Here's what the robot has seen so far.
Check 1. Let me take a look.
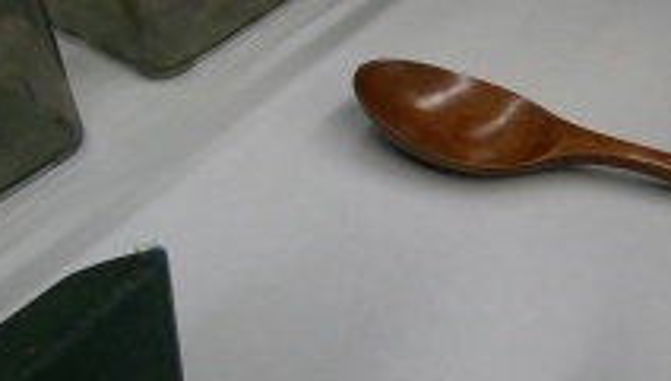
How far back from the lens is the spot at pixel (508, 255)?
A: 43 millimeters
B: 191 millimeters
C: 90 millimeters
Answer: B
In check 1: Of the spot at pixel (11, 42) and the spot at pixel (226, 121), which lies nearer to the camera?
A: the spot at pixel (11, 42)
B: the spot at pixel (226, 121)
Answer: A
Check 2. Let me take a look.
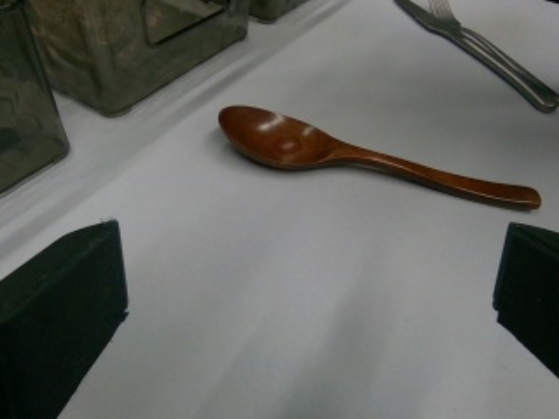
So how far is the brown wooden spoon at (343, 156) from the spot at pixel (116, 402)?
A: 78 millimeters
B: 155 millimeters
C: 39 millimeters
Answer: B
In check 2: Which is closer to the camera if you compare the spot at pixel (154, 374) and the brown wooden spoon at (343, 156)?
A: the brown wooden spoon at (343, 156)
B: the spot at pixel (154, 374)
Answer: B
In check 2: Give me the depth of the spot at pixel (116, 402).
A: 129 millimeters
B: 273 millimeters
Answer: A
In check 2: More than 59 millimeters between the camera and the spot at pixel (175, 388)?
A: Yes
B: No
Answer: A
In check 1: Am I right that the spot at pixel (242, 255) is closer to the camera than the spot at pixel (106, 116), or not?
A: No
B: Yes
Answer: B
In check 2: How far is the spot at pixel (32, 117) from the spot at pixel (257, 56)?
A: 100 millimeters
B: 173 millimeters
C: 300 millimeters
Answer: B
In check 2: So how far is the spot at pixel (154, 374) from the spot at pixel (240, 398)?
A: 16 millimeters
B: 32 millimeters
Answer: B
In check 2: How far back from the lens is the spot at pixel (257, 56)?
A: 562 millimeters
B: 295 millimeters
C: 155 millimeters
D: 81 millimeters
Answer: B
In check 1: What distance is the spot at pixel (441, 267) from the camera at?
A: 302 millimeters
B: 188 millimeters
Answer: B
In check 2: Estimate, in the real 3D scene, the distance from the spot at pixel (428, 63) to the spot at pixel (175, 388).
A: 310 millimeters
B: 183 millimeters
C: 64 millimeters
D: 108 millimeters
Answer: A
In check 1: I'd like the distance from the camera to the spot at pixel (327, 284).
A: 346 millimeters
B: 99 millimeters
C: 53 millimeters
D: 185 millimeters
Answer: D
